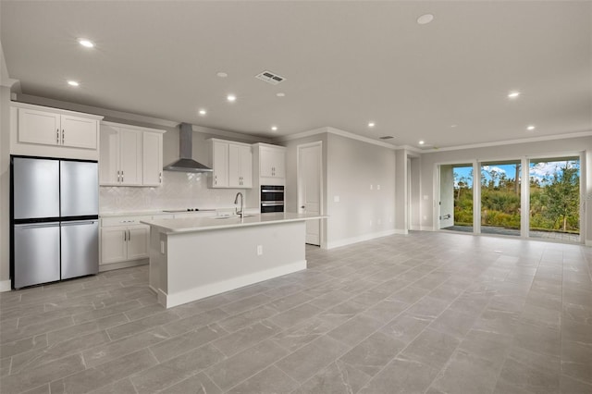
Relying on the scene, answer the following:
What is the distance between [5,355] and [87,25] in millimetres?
2791

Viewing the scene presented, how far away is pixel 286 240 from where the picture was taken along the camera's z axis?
427 cm

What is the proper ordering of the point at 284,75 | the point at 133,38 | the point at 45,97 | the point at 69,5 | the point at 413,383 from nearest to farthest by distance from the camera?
the point at 413,383 → the point at 69,5 → the point at 133,38 → the point at 284,75 → the point at 45,97

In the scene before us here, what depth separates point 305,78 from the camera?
11.6 feet

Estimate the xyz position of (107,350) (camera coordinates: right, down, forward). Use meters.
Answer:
(-1.49, 1.22, 2.15)

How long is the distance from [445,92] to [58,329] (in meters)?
5.39

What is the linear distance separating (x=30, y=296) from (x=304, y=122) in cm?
500

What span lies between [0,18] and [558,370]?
17.0 ft

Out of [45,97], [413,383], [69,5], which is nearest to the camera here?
[413,383]

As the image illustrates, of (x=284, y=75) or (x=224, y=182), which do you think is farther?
(x=224, y=182)

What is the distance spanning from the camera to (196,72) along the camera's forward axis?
3357 mm

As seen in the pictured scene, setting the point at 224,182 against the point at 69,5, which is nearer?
the point at 69,5

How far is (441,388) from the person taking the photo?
1726 millimetres

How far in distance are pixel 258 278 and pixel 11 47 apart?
3.73m

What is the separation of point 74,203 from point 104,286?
1.29 m

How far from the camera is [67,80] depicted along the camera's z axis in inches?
142

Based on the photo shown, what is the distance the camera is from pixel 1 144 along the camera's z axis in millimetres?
3502

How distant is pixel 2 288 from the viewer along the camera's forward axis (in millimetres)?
3469

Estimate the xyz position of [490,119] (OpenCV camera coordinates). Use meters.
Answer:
(3.93, -1.56, 5.48)

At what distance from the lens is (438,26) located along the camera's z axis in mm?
2414

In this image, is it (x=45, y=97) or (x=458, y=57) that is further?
(x=45, y=97)

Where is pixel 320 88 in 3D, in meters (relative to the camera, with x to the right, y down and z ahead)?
(0.35, -1.55, 3.87)

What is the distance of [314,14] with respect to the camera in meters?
2.26
